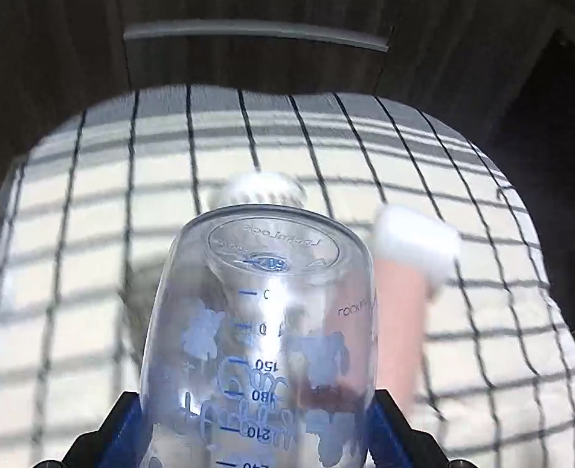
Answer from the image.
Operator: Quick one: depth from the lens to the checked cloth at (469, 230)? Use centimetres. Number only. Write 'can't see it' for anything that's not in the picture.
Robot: 36.4
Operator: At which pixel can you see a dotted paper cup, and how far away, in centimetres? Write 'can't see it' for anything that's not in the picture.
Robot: can't see it
